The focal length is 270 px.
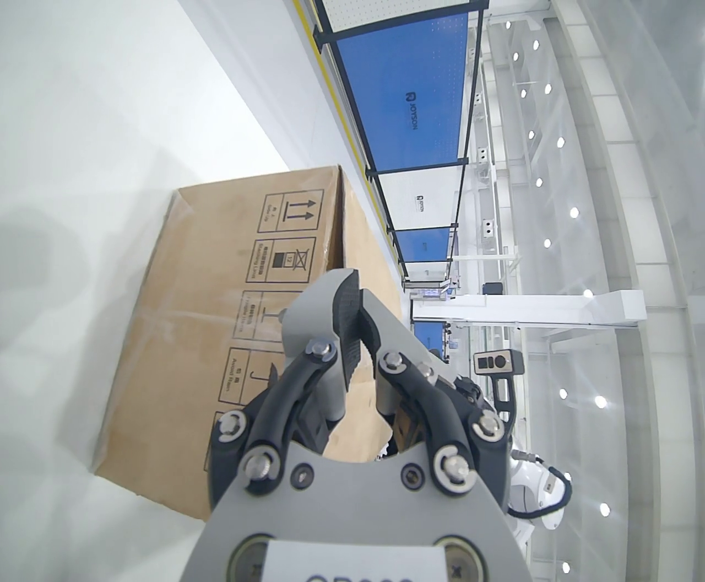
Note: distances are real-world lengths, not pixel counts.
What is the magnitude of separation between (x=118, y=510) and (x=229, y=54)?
1.451 meters

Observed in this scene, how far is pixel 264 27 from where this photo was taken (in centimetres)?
121.3

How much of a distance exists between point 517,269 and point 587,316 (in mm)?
2361

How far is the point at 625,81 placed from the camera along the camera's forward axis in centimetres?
631.0

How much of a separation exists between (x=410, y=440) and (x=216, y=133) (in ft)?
1.121

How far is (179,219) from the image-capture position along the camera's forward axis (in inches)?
8.53

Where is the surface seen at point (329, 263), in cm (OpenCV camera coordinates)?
(-2.0, -1.8, 17.5)

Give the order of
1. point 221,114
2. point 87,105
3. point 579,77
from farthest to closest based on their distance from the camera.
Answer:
point 579,77 > point 221,114 > point 87,105

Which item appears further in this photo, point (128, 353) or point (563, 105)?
point (563, 105)

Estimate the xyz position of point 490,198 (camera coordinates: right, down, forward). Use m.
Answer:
(4.230, -2.994, 8.480)

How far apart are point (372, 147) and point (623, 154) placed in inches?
319.82

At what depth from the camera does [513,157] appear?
8.566 metres

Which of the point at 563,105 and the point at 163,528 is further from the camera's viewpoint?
the point at 563,105

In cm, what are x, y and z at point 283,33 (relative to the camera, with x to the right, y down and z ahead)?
(-42.9, -142.1, 137.3)

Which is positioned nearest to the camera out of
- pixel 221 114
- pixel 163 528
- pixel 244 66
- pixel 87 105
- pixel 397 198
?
pixel 87 105

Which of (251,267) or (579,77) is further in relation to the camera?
(579,77)

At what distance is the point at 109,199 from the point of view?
0.599 ft

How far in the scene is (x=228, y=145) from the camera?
0.972ft

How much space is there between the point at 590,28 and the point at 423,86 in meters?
10.650

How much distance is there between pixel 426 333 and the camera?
302.41 inches

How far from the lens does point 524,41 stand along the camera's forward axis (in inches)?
329.17

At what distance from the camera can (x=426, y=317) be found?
24.714ft

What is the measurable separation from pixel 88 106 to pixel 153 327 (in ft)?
0.528
